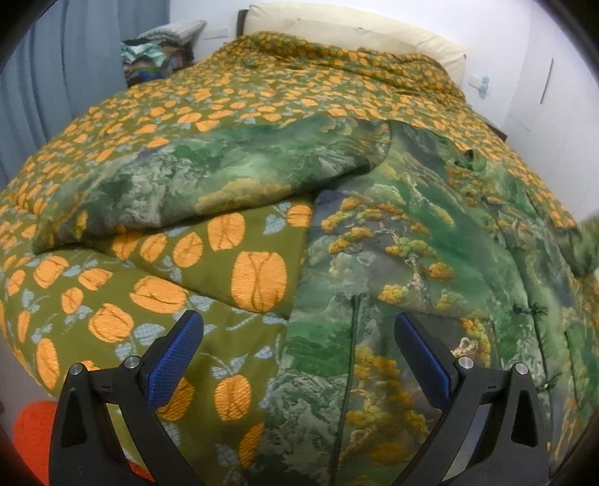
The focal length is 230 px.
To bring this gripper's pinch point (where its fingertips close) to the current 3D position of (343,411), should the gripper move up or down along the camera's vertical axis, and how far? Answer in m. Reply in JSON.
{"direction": "down", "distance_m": 0.050}

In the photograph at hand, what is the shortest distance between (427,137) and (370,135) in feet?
0.49

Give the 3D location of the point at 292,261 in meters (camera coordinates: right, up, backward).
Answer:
(-0.004, -0.013, -0.188)

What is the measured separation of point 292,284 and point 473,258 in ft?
0.61

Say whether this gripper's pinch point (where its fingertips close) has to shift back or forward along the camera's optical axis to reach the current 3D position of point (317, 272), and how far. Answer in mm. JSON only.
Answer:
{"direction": "forward", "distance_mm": 34}

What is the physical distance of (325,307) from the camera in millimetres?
145

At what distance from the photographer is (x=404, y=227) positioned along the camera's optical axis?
0.20 m

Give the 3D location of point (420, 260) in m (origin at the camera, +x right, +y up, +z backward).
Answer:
(0.105, -0.012, -0.178)

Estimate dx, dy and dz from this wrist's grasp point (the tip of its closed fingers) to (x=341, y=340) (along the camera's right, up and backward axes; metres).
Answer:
(0.026, -0.021, 0.003)

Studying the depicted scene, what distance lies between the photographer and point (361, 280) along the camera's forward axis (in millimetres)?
158

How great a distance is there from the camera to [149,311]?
141mm

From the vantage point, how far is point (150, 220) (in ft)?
0.60

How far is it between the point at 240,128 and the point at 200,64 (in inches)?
49.96

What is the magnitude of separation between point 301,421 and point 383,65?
1.42 meters

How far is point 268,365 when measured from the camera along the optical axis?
0.13 meters

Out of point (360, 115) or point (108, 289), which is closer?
point (108, 289)

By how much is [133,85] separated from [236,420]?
194.9cm

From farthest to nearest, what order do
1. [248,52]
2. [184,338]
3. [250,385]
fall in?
1. [248,52]
2. [250,385]
3. [184,338]

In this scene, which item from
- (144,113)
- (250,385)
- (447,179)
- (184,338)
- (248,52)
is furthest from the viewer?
(248,52)

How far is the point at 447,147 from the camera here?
1.109ft

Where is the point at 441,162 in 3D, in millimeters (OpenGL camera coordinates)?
(239, 139, -311)

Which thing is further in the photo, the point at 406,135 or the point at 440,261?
the point at 406,135

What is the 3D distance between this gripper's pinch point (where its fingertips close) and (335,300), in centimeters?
3.1

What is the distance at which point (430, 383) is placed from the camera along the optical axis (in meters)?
0.07

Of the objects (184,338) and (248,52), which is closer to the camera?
(184,338)

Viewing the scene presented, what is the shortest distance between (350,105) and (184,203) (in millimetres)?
512

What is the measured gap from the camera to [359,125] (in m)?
0.32
